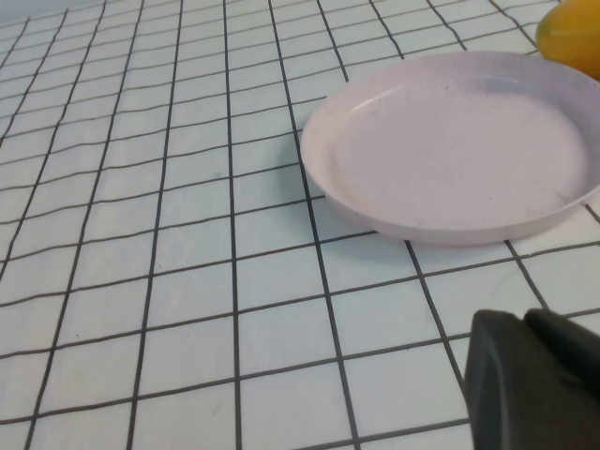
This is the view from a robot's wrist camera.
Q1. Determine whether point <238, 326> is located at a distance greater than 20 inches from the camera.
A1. no

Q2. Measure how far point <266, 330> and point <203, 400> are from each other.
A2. about 4.5 centimeters

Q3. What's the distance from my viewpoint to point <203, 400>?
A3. about 25.7 centimeters

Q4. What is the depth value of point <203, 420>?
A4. about 25.0 centimeters

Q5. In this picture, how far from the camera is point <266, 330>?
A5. about 27.9 centimeters

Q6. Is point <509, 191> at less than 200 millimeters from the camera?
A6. no

